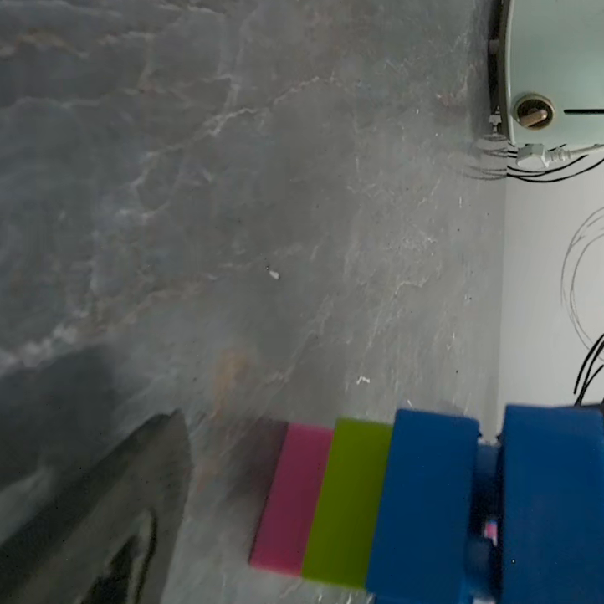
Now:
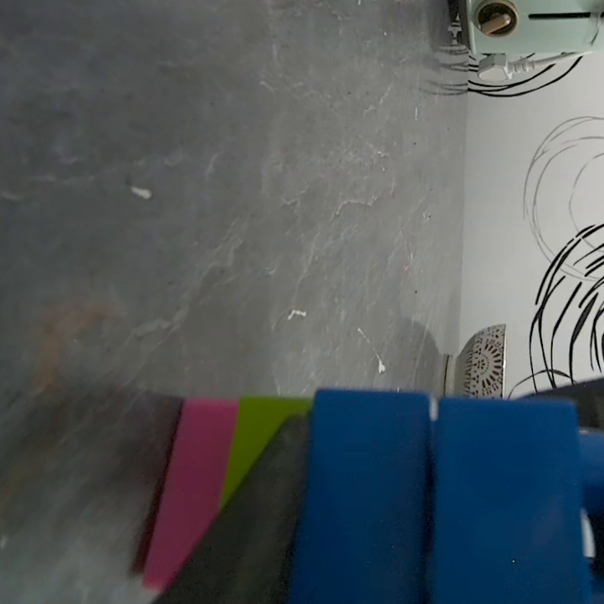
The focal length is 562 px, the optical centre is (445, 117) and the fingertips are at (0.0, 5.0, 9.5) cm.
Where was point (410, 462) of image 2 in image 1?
[463, 470]
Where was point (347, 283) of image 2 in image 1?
[401, 357]
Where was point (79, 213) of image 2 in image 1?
[241, 289]
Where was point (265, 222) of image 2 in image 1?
[345, 299]
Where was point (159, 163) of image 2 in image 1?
[285, 253]
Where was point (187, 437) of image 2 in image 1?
[289, 460]
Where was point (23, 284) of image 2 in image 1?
[212, 337]
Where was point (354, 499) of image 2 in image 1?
[429, 495]
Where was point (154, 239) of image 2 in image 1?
[278, 310]
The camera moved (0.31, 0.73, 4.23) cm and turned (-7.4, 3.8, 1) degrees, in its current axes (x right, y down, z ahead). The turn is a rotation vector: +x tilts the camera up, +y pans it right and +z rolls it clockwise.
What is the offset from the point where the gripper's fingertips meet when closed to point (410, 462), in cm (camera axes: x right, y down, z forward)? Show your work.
In image 1: (463, 470)
Lens distortion: small, but non-square pixels can throw off triangulation
Depth by eye ≈ 7.9 cm
Right of the camera ≈ -0.5 cm
Down from the camera ≈ 4.5 cm
From the fingertips = (right, down, depth) − fingertips = (-0.5, 4.5, 7.9) − (0.0, 5.0, 9.5) = (-0.5, -0.5, -1.6) cm
Is that point where the fingertips would close? maybe
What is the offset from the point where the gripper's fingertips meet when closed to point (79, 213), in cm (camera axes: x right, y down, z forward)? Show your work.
In image 1: (241, 289)
Lens distortion: small
Corrected for the turn = (241, 289) rotated by (7.4, -3.8, -1) degrees = (207, 219)
Parallax in x = 207 − 79 = 128 px
Pixels from centre = 207 − 445 = -238 px
Depth = (focal length × move right − pixels from centre × move ahead) / parallax = (562 × 0.31 − (-238) × 4.23) / 128 = (174.22 − (-1006.74)) / 128 = 1180.96 / 128 = 9.2 cm
Right of the camera = (x − centre x) × depth / focal length = (79 − 445) × 9.2 / 562 = -6.0 cm
Down from the camera = (y − centre y) × depth / focal length = (213 − 117) × 9.2 / 562 = 1.6 cm
From the fingertips = (right, down, depth) − fingertips = (-6.0, 1.6, 9.2) − (0.0, 5.0, 9.5) = (-6.0, -3.4, -0.3) cm
Is that point where the fingertips would close? no
